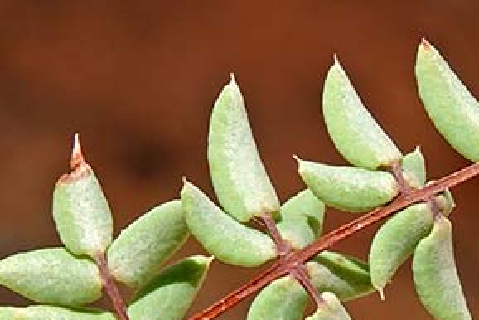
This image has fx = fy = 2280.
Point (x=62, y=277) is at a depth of 16.7 cm.
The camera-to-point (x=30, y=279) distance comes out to 16.7 cm.
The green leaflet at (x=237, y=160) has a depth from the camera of 17.1 cm.
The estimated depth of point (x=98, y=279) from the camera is 16.7 cm.
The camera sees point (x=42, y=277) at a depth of 16.7 cm.
